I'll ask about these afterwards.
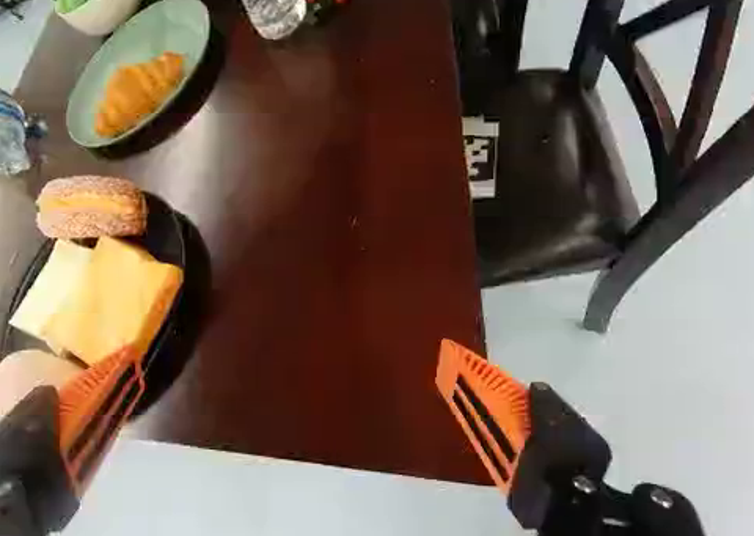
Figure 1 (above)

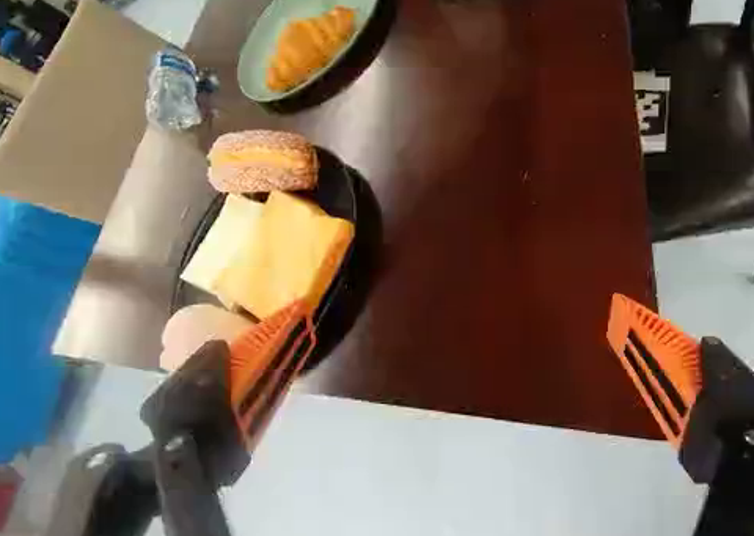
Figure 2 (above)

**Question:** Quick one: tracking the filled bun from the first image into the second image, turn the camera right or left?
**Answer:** right

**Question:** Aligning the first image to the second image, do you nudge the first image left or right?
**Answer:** right

